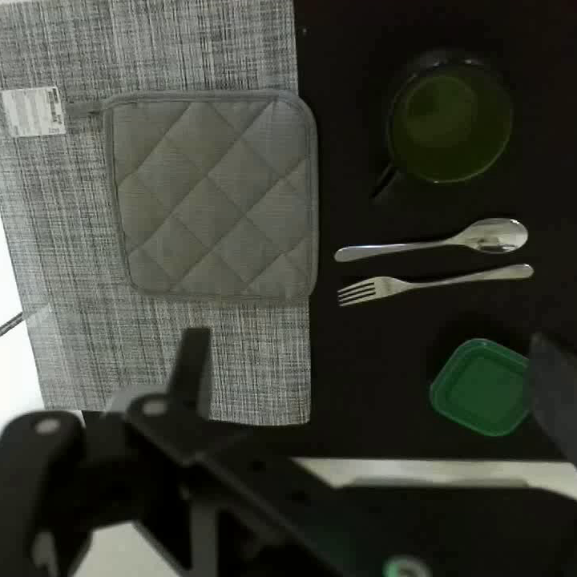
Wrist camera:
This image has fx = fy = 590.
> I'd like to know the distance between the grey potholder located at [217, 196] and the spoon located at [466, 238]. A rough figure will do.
238 mm.
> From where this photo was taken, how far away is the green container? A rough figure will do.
564 mm.
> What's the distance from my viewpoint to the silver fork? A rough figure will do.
568 mm.
